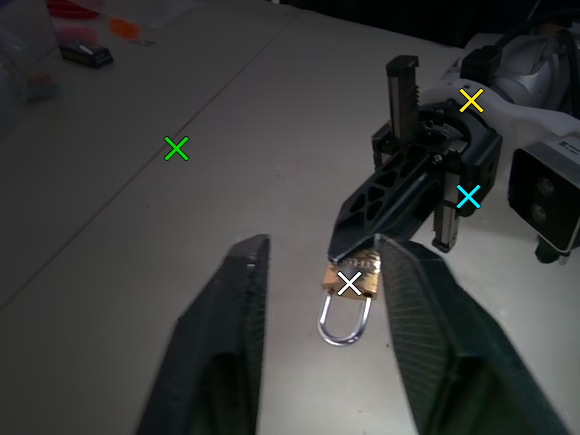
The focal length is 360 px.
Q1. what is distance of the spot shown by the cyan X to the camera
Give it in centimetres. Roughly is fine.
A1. 16 cm

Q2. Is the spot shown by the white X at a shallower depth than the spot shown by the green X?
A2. yes

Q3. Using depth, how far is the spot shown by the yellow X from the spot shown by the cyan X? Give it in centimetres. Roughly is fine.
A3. 5 cm

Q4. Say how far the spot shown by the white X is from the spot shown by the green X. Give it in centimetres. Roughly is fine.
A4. 22 cm

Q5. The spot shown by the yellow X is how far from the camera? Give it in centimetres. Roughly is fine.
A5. 17 cm

